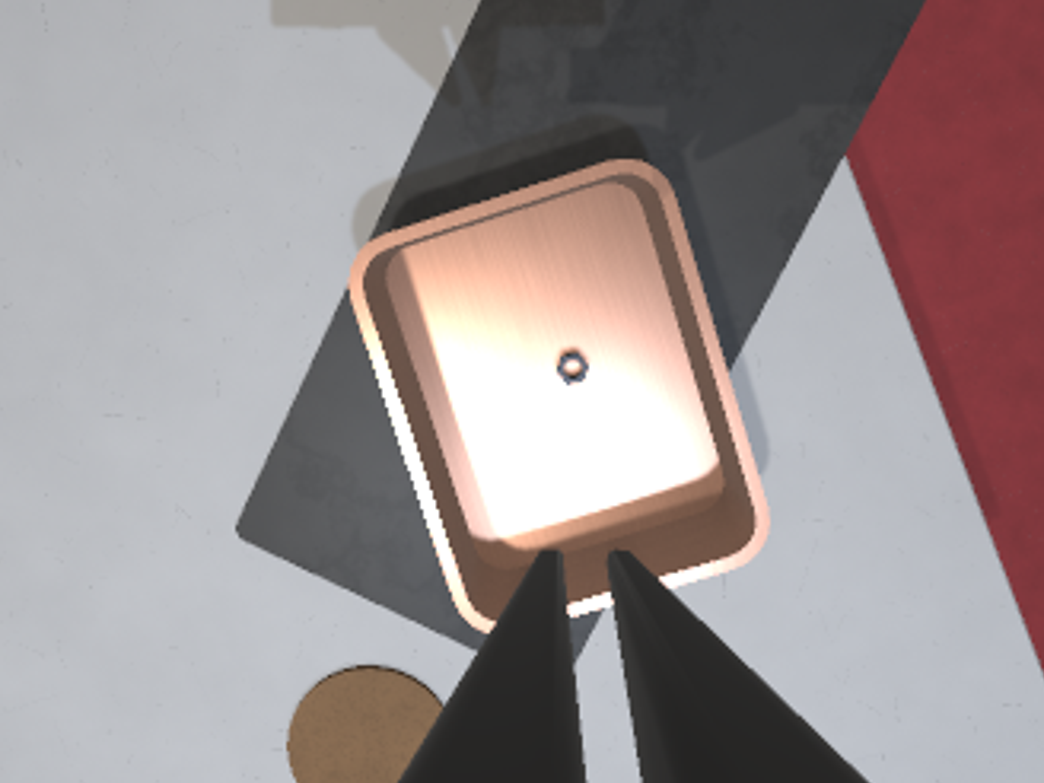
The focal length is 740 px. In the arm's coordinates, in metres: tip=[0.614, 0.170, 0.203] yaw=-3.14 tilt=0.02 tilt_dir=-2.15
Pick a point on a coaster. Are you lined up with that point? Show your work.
Coaster: at (358, 740)
Spot straight below the gripper: (546, 350)
Offset right in the picture ≈ -0.112 m
Offset up in the picture ≈ -0.241 m
Picture right, in the arm's axes = (cos(yaw), sin(yaw)) = (cos(-3.14), sin(-3.14)) = (-1.000, -0.002)
Picture up, in the arm's axes = (-sin(yaw), cos(yaw)) = (0.002, -1.000)
Move = offset right × picture right + offset up × picture up = -0.112 × (-1.000, -0.002) + (-0.241) × (0.002, -1.000) = (0.112, 0.241) m
New position = tip + move = (0.614, 0.170) + (0.112, 0.241) = (0.726, 0.411) m
Distance to move = √(0.112² + 0.241²) = 0.266 m
Lined up (within 0.02 m)? 0.266 ≥ 0.02, so no
